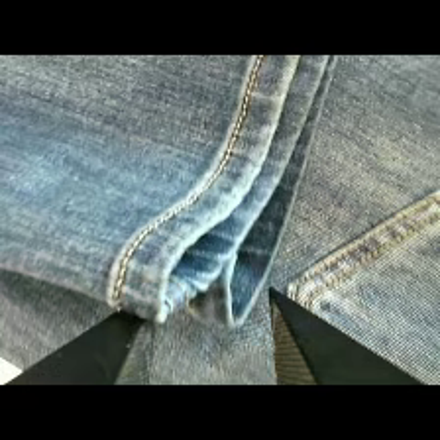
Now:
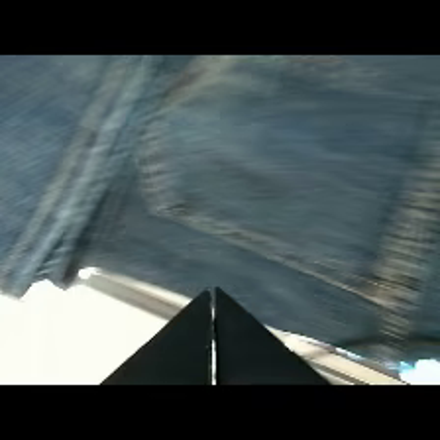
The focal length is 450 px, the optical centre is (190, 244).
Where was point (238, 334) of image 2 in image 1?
on the gripper
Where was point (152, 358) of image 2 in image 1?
on the gripper
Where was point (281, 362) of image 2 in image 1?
on the gripper
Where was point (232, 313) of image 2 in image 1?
on the gripper
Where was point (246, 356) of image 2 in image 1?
on the gripper
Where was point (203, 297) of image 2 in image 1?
on the gripper
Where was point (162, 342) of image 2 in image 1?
on the gripper
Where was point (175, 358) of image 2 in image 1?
on the gripper
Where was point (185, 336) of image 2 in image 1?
on the gripper
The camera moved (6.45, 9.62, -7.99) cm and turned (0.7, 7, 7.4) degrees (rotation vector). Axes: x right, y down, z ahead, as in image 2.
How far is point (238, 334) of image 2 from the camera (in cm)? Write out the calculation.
Match in image 1: it moves with the camera, so can't triangulate
Depth ≈ 12.5 cm
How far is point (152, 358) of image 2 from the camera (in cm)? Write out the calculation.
Match in image 1: it moves with the camera, so can't triangulate
Depth ≈ 11.0 cm
